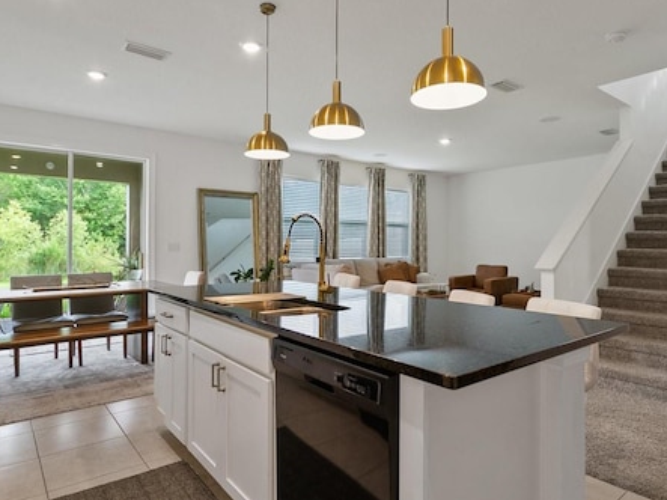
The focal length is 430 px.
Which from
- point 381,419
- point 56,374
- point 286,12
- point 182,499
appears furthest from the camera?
point 56,374

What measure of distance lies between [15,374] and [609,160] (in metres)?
6.20

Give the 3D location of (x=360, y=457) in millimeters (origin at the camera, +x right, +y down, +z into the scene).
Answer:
(78, 579, 1219)

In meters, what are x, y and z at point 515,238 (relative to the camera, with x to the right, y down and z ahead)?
(3.82, -0.24, 8.91)

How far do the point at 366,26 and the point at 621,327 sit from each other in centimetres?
257

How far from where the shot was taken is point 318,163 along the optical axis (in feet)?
26.0

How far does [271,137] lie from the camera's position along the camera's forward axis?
2869 millimetres

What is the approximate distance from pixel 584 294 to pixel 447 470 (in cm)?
361

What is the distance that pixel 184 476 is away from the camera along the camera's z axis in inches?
90.7

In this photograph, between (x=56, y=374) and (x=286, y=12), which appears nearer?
(x=286, y=12)

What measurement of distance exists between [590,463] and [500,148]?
5.82 m

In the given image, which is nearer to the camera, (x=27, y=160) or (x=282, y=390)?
(x=282, y=390)

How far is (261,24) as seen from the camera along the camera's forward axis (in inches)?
121

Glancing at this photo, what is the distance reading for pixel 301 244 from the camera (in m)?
7.97

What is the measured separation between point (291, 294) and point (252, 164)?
485 centimetres

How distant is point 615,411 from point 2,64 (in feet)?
18.4

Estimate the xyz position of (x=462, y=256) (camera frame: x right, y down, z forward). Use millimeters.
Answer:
(3005, 148, 9894)

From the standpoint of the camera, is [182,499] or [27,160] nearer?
[182,499]

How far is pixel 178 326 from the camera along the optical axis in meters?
2.45

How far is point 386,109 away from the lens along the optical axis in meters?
5.08

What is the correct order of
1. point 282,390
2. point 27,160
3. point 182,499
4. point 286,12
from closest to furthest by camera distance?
point 282,390 < point 182,499 < point 286,12 < point 27,160

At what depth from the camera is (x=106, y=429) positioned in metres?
2.90

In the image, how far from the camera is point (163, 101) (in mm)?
4825
